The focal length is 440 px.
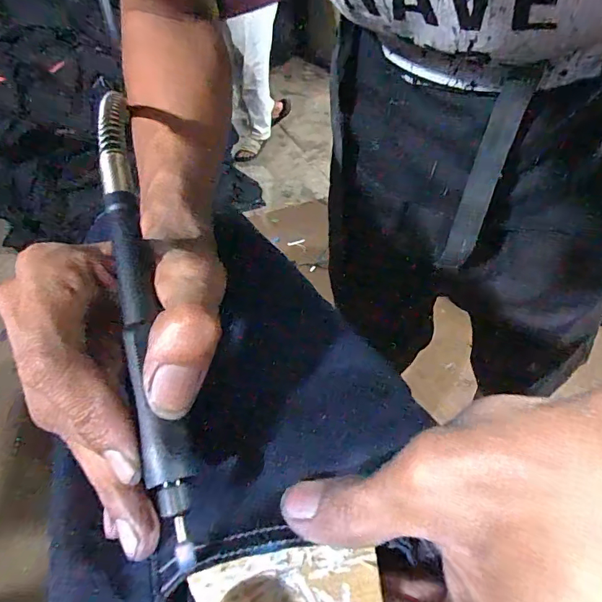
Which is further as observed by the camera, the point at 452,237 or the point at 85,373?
the point at 452,237

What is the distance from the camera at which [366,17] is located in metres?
0.277

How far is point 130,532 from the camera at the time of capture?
0.160 metres

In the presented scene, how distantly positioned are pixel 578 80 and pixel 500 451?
350 millimetres

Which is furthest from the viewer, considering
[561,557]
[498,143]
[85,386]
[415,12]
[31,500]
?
[31,500]

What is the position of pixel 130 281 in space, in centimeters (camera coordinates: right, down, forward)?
(-6.9, -0.8, 17.8)

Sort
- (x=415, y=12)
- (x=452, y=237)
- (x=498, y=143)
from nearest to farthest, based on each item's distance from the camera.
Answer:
(x=415, y=12) < (x=498, y=143) < (x=452, y=237)

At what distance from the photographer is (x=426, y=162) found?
0.441 meters

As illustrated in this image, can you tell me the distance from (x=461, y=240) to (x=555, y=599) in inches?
14.04

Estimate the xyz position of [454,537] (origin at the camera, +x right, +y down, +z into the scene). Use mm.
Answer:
(39, 60, 112)

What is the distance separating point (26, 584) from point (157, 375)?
53.94 inches

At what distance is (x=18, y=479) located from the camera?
1272 mm

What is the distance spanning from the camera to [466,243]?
1.359 ft

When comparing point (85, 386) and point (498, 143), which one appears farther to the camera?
point (498, 143)

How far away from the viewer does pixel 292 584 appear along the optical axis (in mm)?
144

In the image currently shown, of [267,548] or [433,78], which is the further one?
[433,78]

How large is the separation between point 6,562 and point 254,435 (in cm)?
134.1

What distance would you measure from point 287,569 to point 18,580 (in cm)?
135.4

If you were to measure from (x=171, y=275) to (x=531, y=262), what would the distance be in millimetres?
444

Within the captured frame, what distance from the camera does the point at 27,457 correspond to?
4.329 ft

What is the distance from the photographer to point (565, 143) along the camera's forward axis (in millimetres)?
381

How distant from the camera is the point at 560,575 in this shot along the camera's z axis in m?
0.094

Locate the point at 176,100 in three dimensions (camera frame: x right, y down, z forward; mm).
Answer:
(-86, -139, 305)
